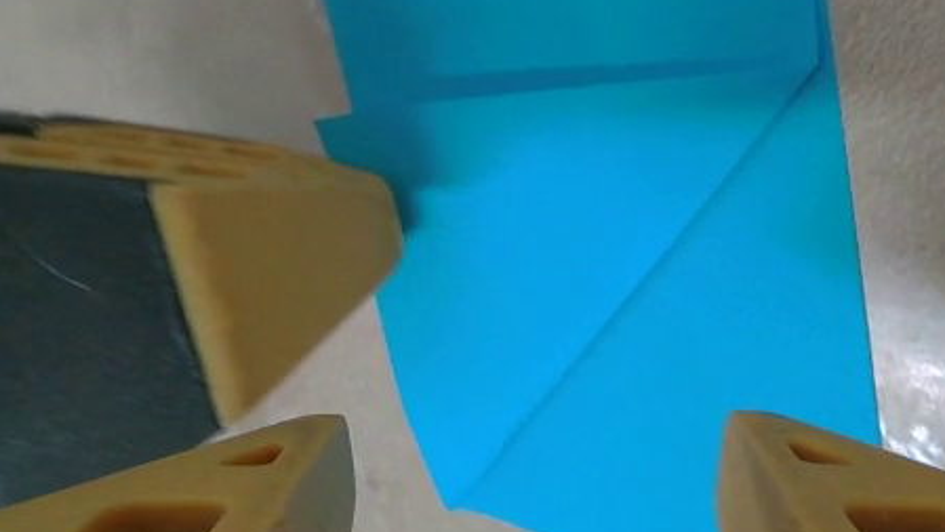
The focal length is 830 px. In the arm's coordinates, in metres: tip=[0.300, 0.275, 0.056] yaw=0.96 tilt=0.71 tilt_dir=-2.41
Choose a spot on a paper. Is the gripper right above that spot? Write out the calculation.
Paper: pixel (537, 432)
Spot straight below the gripper: (727, 304)
Error right in the image ≈ -0.038 m
Error up in the image ≈ -0.043 m
Image right, in the arm's axes = (cos(yaw), sin(yaw)) = (cos(0.96), sin(0.96)) = (0.574, 0.819)
Image up, in the arm's axes = (-sin(yaw), cos(yaw)) = (-0.819, 0.574)
Move = error right × image right + error up × image up = -0.038 × (0.574, 0.819) + (-0.043) × (-0.819, 0.574) = (0.013, -0.056) m
Goal = tip + move = (0.300, 0.275) + (0.013, -0.056) = (0.313, 0.219) m
Length of the move = √(0.013² + (-0.056)²) = 0.057 m
Lined up (within 0.02 m)? 0.057 ≥ 0.02, so no
